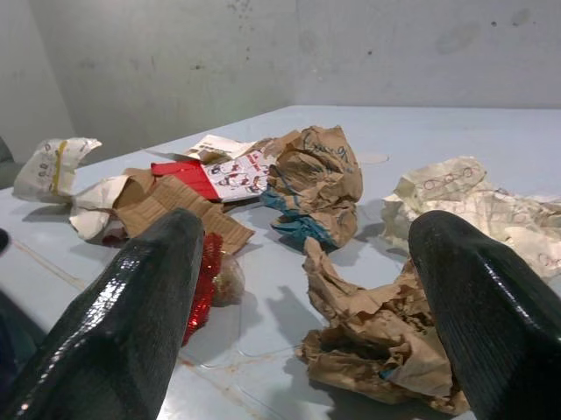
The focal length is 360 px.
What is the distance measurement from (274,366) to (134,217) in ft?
0.603

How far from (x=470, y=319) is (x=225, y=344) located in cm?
15.0

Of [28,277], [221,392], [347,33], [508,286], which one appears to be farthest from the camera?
[347,33]

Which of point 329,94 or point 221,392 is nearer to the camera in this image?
point 221,392

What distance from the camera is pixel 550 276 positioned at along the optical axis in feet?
0.678

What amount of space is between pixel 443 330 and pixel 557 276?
0.182 metres

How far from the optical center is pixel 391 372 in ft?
0.411

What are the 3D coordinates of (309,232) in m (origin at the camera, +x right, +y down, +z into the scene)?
(0.023, 0.019, 0.263)

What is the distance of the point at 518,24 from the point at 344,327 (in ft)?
2.443

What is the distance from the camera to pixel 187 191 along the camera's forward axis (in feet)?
1.024

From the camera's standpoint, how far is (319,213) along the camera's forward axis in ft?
0.914

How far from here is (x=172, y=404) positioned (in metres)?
0.164

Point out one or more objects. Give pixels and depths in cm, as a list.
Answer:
- brown paper wad (377, 336): 13.4 cm

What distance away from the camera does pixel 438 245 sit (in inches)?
3.38

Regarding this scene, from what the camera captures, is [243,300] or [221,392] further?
[243,300]

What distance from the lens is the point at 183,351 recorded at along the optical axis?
0.633ft

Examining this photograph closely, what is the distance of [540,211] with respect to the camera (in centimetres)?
24.1

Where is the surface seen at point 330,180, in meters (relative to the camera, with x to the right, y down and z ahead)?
(0.042, -0.021, 0.290)
